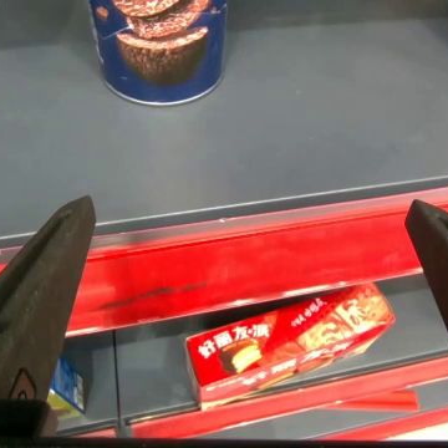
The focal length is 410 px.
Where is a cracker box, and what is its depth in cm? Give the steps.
Location: (249, 354)
Edge pixels: (192, 374), (391, 311)
Span in pixels = sqrt((391 - 192)^2 + (374 - 311)^2) = 209 px
Real span: about 23.0 cm
Distance = focal length * real span / span in pixels = 410 * 23.0 / 209 = 45.1 cm
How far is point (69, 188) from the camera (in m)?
0.177
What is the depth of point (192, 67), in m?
0.195
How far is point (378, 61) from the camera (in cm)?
23.4
